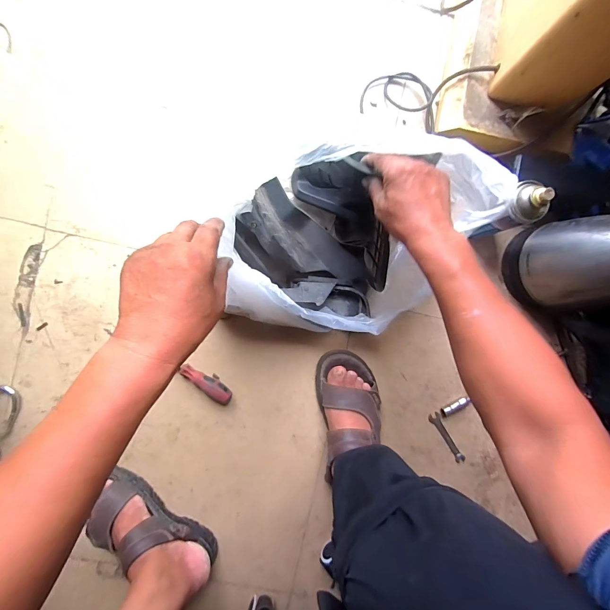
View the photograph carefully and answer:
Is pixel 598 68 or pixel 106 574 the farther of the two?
pixel 106 574

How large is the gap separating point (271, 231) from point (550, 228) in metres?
0.50

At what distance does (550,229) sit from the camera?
559 mm

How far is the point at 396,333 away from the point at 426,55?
0.57 meters

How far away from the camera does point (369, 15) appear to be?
66.5 centimetres

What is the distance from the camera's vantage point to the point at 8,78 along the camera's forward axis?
1.900 ft

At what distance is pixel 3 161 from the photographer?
0.58 meters

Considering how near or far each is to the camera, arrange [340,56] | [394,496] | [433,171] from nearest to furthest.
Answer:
[394,496], [433,171], [340,56]

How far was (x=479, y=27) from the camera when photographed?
582mm

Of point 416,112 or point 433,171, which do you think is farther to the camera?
point 416,112

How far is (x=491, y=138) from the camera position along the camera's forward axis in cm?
57.9

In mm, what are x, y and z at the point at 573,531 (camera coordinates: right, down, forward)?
(192, 162, 224)

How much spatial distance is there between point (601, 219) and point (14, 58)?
3.497 ft

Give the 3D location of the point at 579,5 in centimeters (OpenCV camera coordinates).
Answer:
(35.3, -38.6, 40.3)

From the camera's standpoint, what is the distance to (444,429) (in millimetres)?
644

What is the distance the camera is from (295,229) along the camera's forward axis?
57.1 cm

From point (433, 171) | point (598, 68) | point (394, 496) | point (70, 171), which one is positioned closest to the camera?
point (394, 496)

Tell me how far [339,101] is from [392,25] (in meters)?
0.23

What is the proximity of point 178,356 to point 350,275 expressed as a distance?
1.235ft

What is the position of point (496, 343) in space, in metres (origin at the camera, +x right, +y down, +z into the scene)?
(0.195, 0.039, 0.320)

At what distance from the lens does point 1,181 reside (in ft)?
1.90

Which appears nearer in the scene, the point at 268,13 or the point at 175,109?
the point at 175,109

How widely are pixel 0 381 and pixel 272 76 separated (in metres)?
0.78
